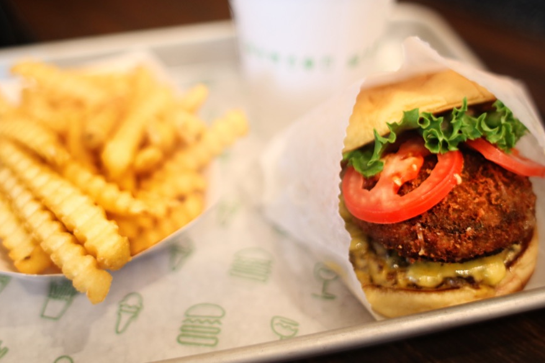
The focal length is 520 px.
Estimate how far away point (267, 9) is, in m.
0.342
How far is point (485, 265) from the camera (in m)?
0.258
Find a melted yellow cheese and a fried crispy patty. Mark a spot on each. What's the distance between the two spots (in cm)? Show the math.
Melted yellow cheese: pixel (419, 270), depth ~ 26.0 cm
Fried crispy patty: pixel (463, 216), depth ~ 25.5 cm
Gap across the image ~ 3.5 cm
Depth gap = 26.0 - 25.5 = 0.5 cm
Total distance = sqrt(gap across the image**2 + depth gap**2) = sqrt(3.5**2 + 0.5**2) = 3.5 cm
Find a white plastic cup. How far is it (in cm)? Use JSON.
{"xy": [308, 25], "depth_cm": 33.8}
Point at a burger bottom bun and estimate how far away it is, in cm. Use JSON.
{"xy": [452, 295], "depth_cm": 25.3}
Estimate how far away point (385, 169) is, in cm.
26.2
